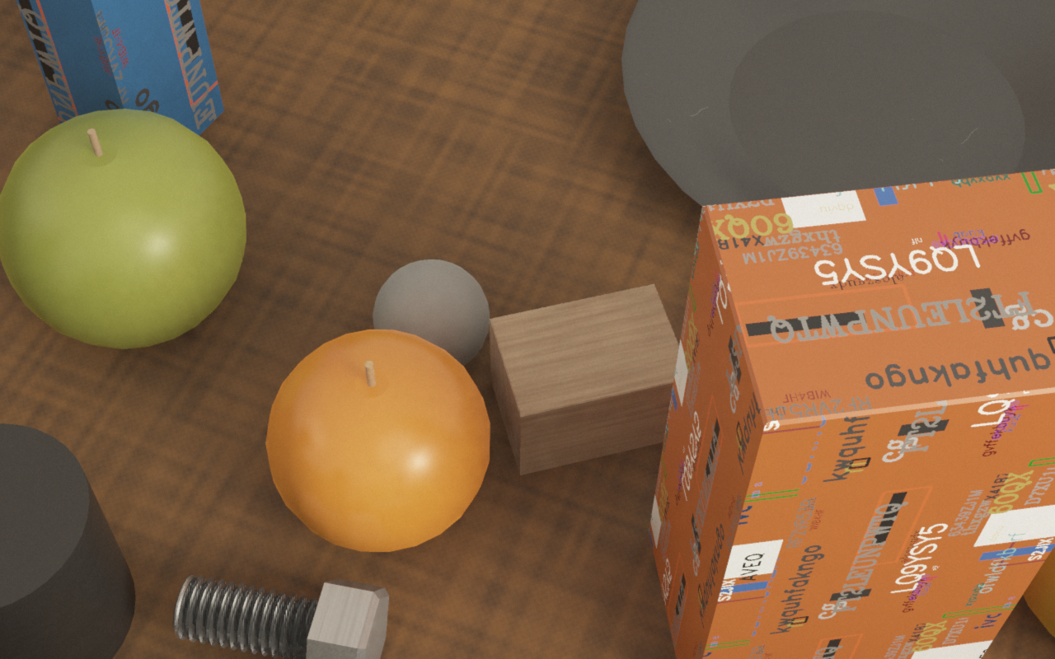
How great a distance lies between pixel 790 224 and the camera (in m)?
0.340

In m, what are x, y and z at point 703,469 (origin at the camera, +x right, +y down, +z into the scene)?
(0.045, 0.036, 0.377)

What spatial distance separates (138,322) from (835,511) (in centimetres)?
24.2

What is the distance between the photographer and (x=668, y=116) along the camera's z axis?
56.1 centimetres

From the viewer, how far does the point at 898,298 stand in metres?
0.328

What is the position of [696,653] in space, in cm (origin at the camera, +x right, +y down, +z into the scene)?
(4.8, 9.2, 41.6)

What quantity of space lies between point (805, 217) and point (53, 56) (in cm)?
30.6

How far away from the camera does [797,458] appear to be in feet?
1.056

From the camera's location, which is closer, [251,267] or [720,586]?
[720,586]

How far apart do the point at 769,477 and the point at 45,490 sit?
0.208m

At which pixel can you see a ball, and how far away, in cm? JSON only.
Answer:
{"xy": [435, 306], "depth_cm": 48.2}

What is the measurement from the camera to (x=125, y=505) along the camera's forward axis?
1.576 feet

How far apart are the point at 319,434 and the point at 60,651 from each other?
9.7 cm

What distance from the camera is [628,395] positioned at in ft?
1.527

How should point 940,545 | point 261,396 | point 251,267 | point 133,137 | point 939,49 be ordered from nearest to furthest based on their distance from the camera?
1. point 940,545
2. point 133,137
3. point 261,396
4. point 251,267
5. point 939,49

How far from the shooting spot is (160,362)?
0.513 metres

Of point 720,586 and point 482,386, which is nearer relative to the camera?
point 720,586

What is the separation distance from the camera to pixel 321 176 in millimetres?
564
